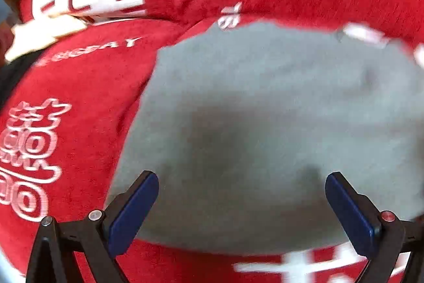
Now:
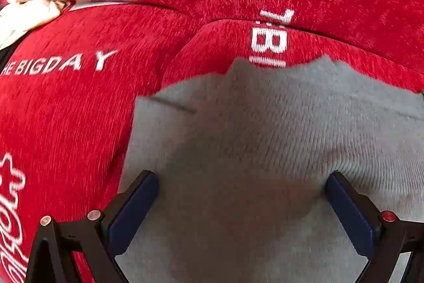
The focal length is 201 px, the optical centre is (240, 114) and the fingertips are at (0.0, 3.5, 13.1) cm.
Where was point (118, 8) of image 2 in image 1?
[133, 21]
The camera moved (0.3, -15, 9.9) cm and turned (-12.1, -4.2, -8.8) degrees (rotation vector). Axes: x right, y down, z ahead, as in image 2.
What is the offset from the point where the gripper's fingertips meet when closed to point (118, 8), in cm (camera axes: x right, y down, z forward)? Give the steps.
In image 1: (133, 21)
Lens distortion: too large to triangulate
Depth by eye ≈ 20.4 cm
Right of the camera ≈ -16.2 cm
Down from the camera ≈ -14.1 cm
From the fingertips = (right, down, depth) - fingertips = (-16.2, -14.1, 20.4) - (0.0, 3.5, 13.1) = (-16.2, -17.6, 7.3) cm
Between the fingers? no
